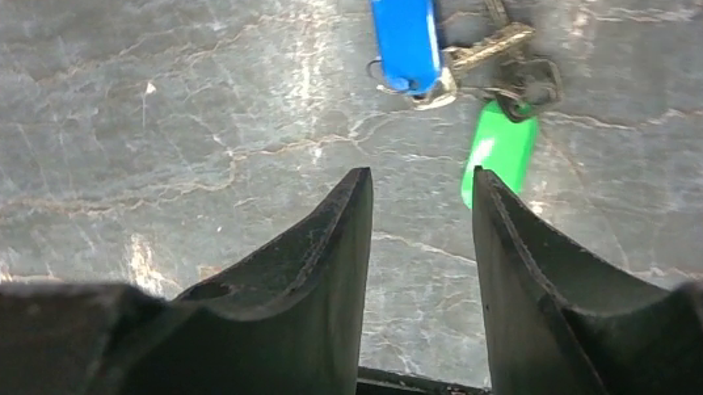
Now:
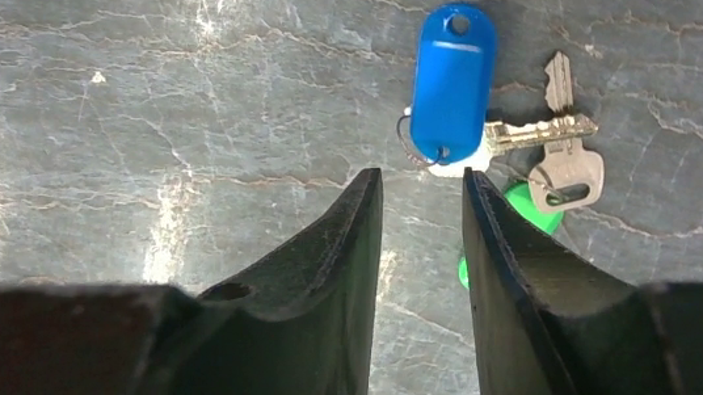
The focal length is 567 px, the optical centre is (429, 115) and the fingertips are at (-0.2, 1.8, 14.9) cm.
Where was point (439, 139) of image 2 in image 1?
[407, 73]
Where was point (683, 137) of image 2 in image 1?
[621, 24]
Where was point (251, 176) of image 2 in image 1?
[275, 145]
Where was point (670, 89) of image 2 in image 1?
out of view
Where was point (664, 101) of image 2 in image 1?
out of view
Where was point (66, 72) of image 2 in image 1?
[128, 89]
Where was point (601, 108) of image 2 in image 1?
[537, 15]
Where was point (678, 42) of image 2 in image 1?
out of view
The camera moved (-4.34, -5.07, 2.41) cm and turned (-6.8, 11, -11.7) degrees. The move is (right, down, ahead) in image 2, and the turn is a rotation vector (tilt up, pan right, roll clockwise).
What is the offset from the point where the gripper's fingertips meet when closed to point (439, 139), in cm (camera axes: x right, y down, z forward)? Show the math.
Match in image 1: (407, 73)
Lens distortion: small
With the camera's turn undone = (407, 73) rotated by (6.8, -11, 11.7) degrees = (312, -12)
Disparity in y = -12 - 139 = -151 px
Pixels from centre = -12 - 115 = -127 px
Depth = (focal length * move down - pixels from centre * move ahead) / disparity = (567 * (-5.07) - (-127) * 2.41) / (-151) = (-2874.69 - (-306.07)) / (-151) = -2568.62 / (-151) = 17.0 cm
Right of the camera = (x - centre x) * depth / focal length = (439 - 429) * 17.0 / 567 = 0.3 cm
Down from the camera = (y - centre y) * depth / focal length = (139 - 115) * 17.0 / 567 = 0.7 cm
Offset = (right, down, depth) - fingertips = (0.3, 0.7, 17.0) - (-0.2, 1.8, 14.9) = (0.5, -1.1, 2.1) cm
Would closing now pinch that exact spot? no
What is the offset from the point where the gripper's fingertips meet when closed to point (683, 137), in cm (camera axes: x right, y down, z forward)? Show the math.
Match in image 1: (621, 24)
Lens distortion: small
With the camera's turn undone = (621, 24) rotated by (6.8, -11, 11.7) degrees = (530, -11)
Disparity in x = 530 - 683 = -153 px
Pixels from centre = 530 - 429 = 101 px
Depth = (focal length * move right - pixels from centre * move ahead) / disparity = (567 * (-4.34) - 101 * 2.41) / (-153) = (-2460.78 - 243.41) / (-153) = -2704.19 / (-153) = 17.7 cm
Right of the camera = (x - centre x) * depth / focal length = (683 - 429) * 17.7 / 567 = 7.9 cm
Down from the camera = (y - centre y) * depth / focal length = (137 - 115) * 17.7 / 567 = 0.7 cm
Offset = (right, down, depth) - fingertips = (7.9, 0.7, 17.7) - (-0.2, 1.8, 14.9) = (8.1, -1.1, 2.8) cm
Would closing now pinch that exact spot? no
